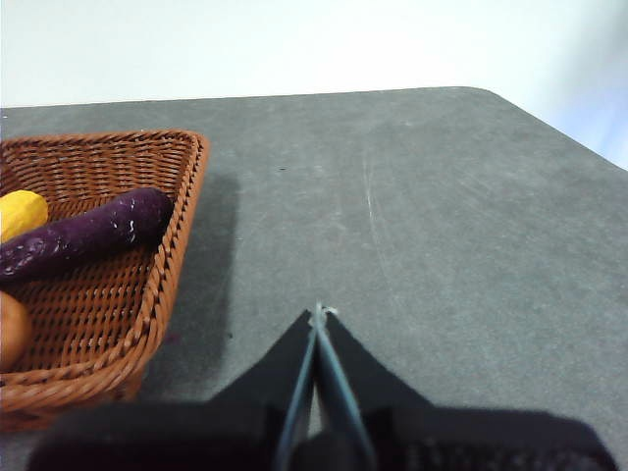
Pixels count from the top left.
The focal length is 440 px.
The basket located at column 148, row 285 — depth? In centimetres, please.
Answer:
Somewhere near 23.1 centimetres.
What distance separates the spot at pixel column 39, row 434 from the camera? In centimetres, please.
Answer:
The camera is 22.4 centimetres from the spot at pixel column 39, row 434.
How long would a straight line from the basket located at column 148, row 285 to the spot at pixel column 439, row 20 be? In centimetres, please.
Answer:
Around 64.9 centimetres, point to point.
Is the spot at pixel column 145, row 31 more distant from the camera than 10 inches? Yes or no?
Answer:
Yes
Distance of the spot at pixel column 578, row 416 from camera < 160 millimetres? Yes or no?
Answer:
No
